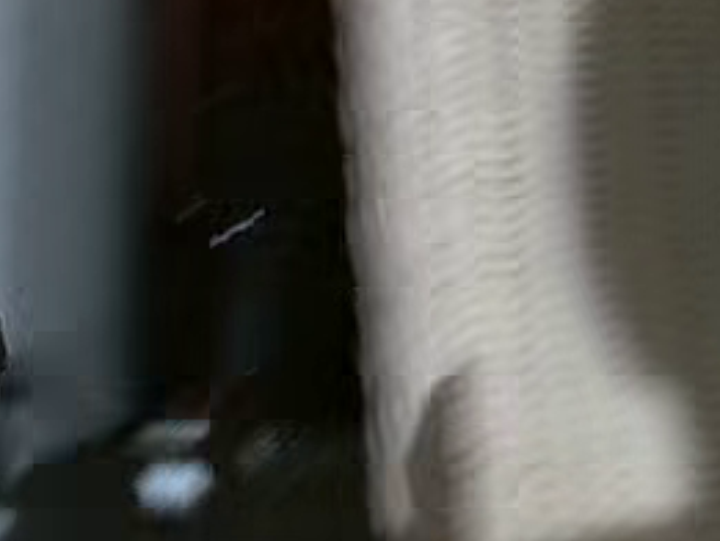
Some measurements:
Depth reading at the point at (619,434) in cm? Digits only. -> 29.6
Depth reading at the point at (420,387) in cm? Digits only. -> 23.4
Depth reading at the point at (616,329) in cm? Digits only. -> 30.1
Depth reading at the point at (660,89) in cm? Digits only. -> 31.8
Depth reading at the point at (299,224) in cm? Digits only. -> 27.3
